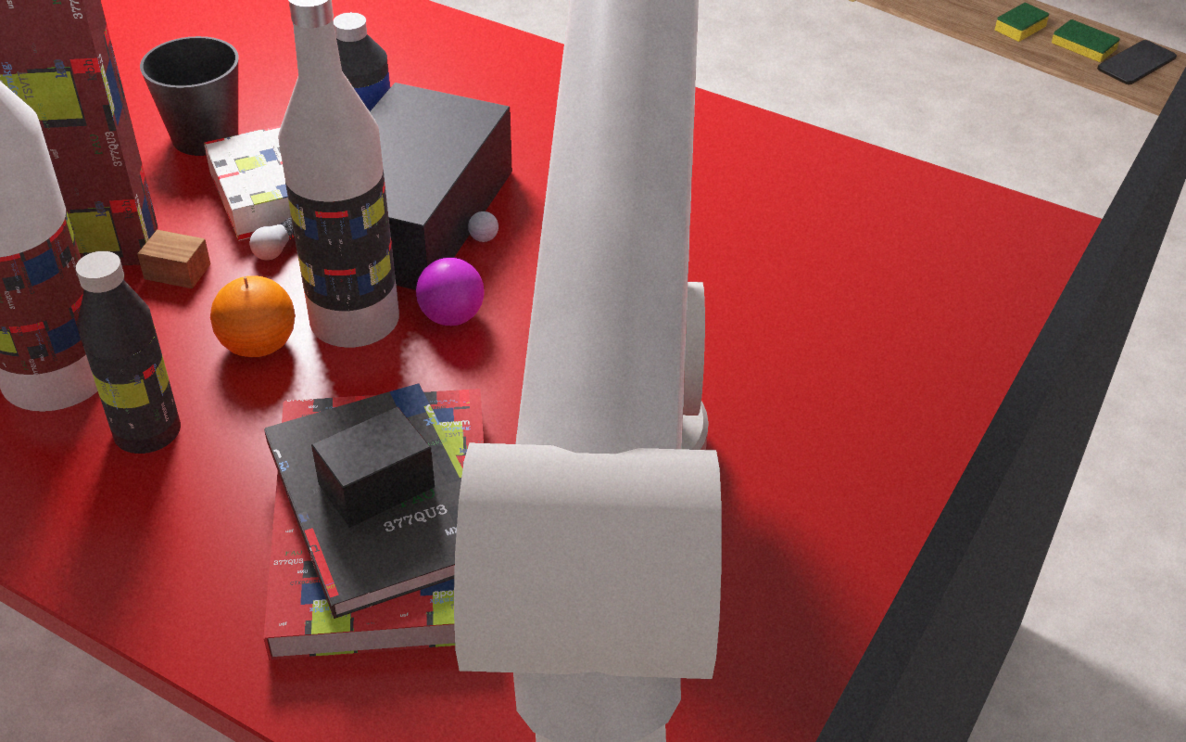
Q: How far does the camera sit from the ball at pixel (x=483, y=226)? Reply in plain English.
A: I'd say 1.252 m.
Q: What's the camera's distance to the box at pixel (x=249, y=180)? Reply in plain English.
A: Looks like 1.276 m.
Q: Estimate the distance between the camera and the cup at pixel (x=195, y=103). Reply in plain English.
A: Estimated at 1.312 m.
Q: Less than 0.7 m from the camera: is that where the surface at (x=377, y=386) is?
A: no
